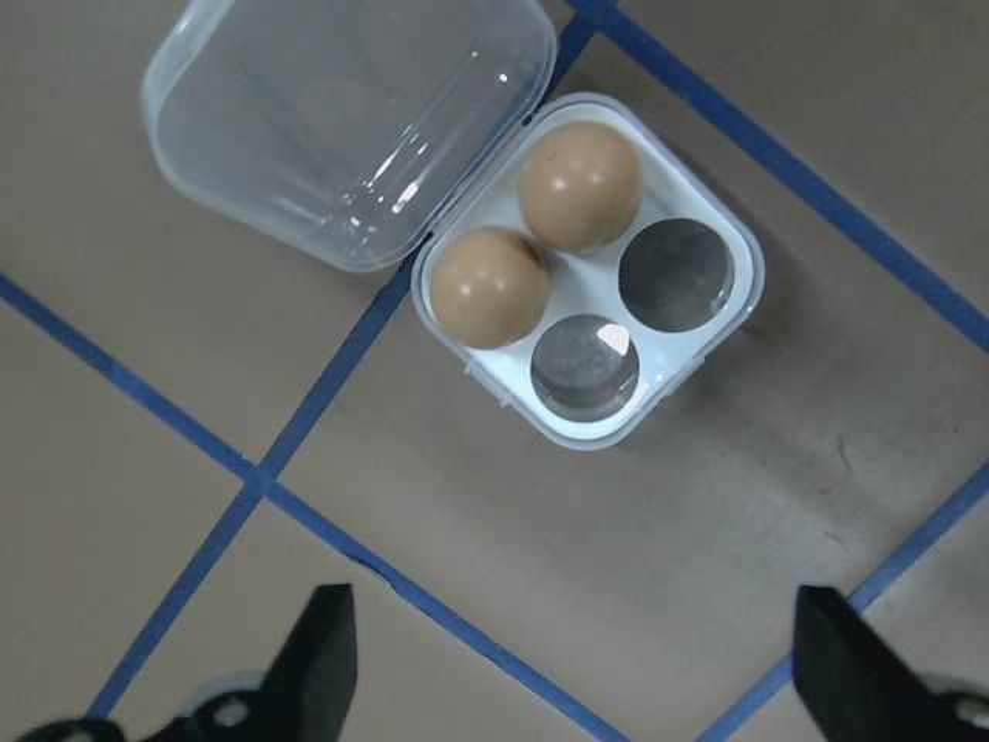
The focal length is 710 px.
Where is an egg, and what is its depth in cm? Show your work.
Location: (489, 285)
Endpoints: (434, 315), (542, 261)
Size in the image = sqrt((542 - 434)**2 + (315 - 261)**2) = 121 px
Real size ~ 4.1 cm
Depth = focal length * real size / size in the image = 710 * 4.1 / 121 = 24.1 cm
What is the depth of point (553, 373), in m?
0.282
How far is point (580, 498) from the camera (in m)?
0.311
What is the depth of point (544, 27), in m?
0.268
